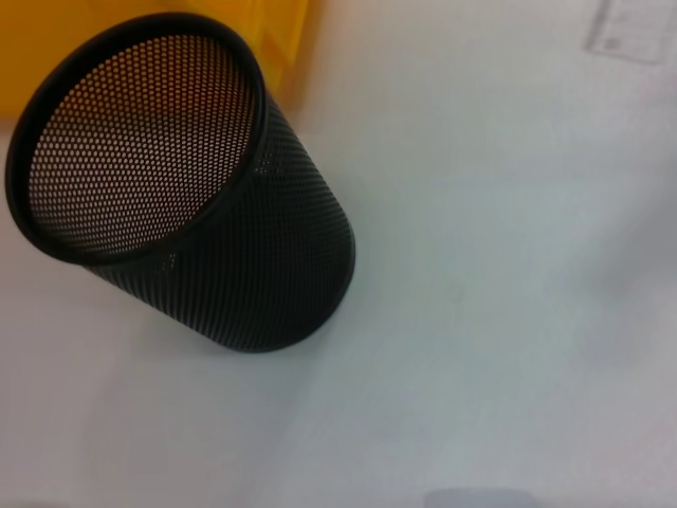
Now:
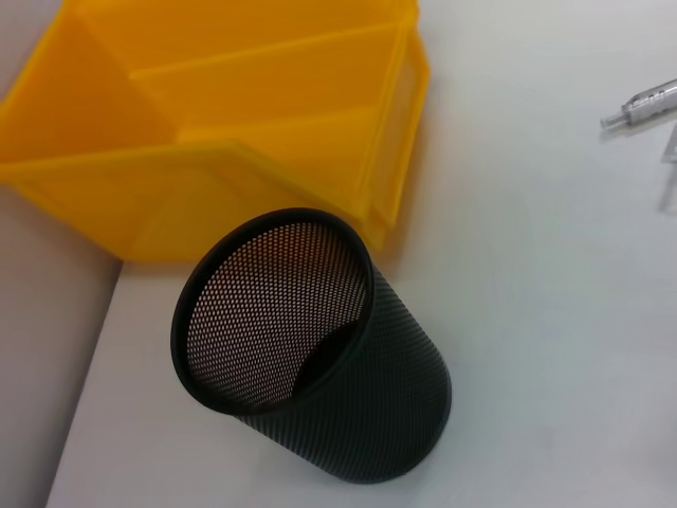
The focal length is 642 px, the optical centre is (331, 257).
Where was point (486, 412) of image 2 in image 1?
[391, 271]
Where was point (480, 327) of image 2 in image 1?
[388, 182]
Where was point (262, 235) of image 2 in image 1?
[125, 52]
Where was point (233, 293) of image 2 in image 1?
[91, 129]
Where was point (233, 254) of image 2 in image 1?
[87, 76]
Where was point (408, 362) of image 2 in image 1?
[307, 211]
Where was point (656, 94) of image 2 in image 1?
out of view
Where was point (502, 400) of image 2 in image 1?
[409, 258]
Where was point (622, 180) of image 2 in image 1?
[548, 17]
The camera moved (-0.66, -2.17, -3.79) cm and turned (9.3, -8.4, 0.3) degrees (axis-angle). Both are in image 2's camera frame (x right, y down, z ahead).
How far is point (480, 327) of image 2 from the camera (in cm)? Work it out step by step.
Match in image 1: (388, 182)
Lens distortion: small
Without the rotation = (388, 182) rotated by (-9.3, 8.4, -0.3) degrees = (484, 286)
Disparity in y = 286 - 327 = -41 px
Pixels from centre = 286 - 257 = 29 px
Depth = (focal length × move down - pixels from centre × move ahead) / disparity = (642 × (-2.17) - 29 × (-3.79)) / (-41) = (-1393.14 - (-109.91)) / (-41) = -1283.23 / (-41) = 31.3 cm
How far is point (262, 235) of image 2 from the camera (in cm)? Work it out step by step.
Match in image 1: (125, 52)
Lens distortion: small
Without the rotation = (125, 52) rotated by (-9.3, 8.4, -0.3) degrees = (230, 168)
Disparity in y = 168 - 235 = -67 px
Pixels from centre = 168 - 257 = -89 px
Depth = (focal length × move down - pixels from centre × move ahead) / disparity = (642 × (-2.17) - (-89) × (-3.79)) / (-67) = (-1393.14 - 337.31) / (-67) = -1730.45 / (-67) = 25.8 cm
